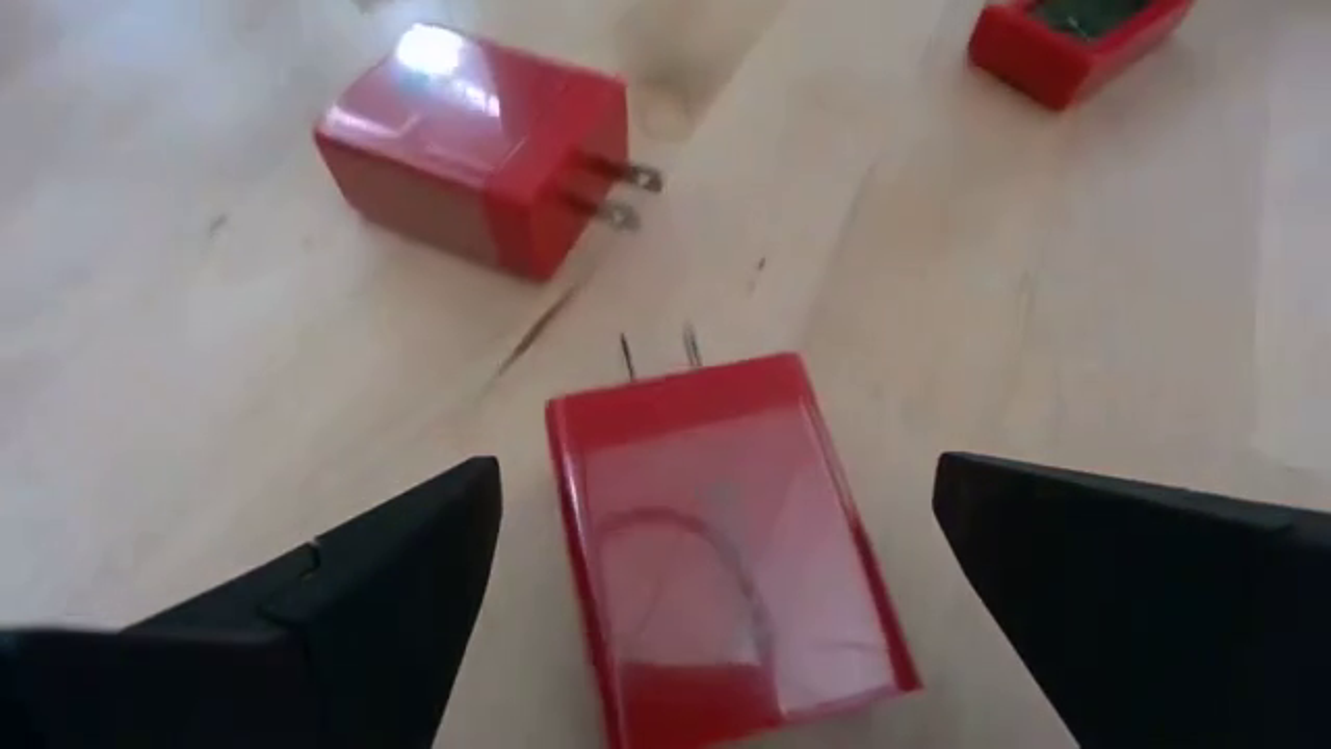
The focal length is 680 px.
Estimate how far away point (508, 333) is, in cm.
15.4
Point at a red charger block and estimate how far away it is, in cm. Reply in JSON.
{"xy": [745, 641], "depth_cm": 9.6}
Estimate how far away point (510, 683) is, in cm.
11.7
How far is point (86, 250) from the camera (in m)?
0.165
